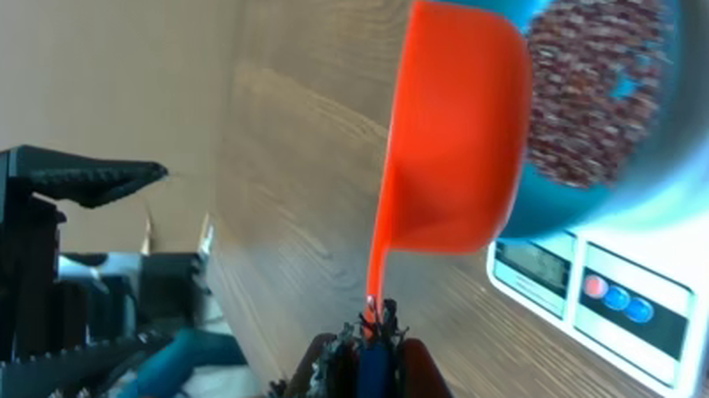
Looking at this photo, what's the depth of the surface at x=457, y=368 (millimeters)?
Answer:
451
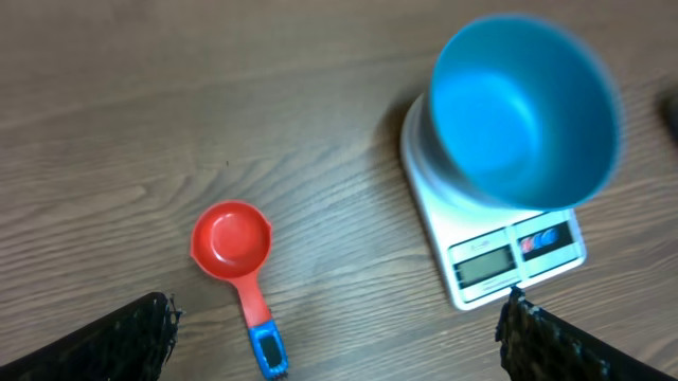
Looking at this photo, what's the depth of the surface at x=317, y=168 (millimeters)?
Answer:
338
